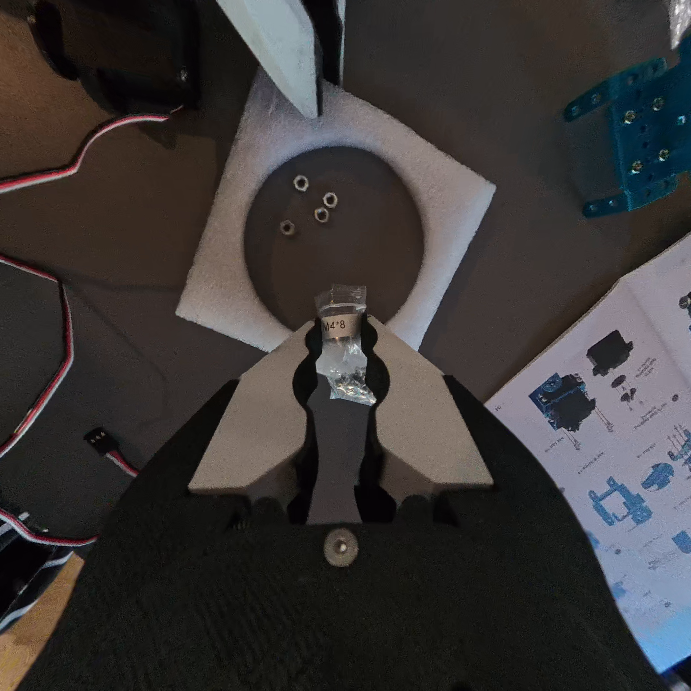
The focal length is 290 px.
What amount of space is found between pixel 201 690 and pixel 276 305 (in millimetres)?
133

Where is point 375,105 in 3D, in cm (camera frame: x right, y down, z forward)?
(1.4, -11.3, 13.7)

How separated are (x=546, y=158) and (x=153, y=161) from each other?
0.193 m

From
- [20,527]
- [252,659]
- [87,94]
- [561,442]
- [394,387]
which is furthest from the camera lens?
[561,442]

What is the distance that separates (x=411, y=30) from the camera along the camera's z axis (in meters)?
0.132

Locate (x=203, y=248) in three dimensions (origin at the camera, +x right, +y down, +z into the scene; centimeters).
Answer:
(-6.6, -4.5, 13.5)

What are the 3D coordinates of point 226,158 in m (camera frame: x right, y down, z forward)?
(-0.054, -0.086, 0.133)

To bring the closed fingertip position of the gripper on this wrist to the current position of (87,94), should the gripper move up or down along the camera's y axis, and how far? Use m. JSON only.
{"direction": "up", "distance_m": 0.092}

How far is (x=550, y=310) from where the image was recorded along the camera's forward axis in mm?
172

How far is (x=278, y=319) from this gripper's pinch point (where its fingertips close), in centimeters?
3.4

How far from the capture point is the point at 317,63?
10.5 cm

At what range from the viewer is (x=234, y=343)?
0.153 meters

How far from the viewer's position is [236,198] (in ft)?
0.437

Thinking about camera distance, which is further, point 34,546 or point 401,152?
point 34,546

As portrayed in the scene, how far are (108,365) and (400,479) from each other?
0.511 feet

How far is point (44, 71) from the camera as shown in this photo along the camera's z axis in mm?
118

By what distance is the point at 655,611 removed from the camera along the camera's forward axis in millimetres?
245

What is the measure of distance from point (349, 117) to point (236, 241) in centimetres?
7.5

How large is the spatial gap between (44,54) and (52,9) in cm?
1.6

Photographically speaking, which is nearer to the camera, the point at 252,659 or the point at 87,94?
the point at 252,659

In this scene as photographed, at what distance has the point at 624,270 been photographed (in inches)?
6.80

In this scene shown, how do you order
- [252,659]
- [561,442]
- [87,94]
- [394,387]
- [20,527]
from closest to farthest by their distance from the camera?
[252,659] → [394,387] → [87,94] → [20,527] → [561,442]

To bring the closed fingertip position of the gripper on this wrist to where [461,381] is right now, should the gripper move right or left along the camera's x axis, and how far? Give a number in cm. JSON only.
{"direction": "right", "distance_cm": 7.2}

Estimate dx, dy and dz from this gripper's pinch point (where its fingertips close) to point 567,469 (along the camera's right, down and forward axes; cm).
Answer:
(15.4, 9.9, 4.6)

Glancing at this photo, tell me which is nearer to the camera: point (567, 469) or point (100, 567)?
point (100, 567)

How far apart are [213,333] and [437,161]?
0.139m

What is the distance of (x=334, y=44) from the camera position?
0.370 feet
